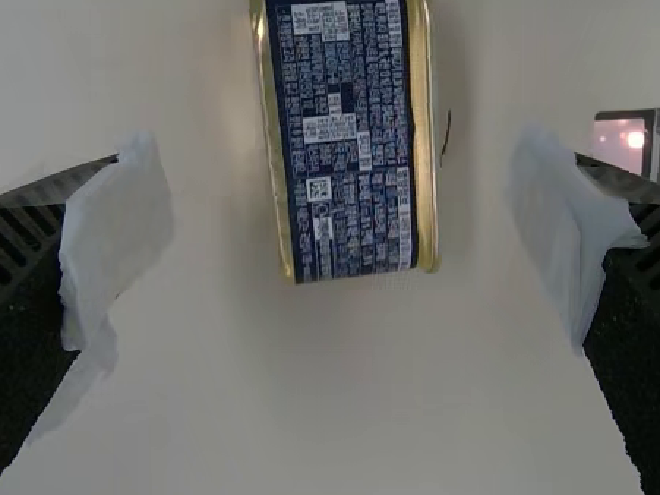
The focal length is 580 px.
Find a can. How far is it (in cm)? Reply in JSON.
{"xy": [344, 51], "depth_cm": 16.8}
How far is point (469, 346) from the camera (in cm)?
26.3
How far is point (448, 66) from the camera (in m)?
0.227
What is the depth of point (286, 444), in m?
0.250
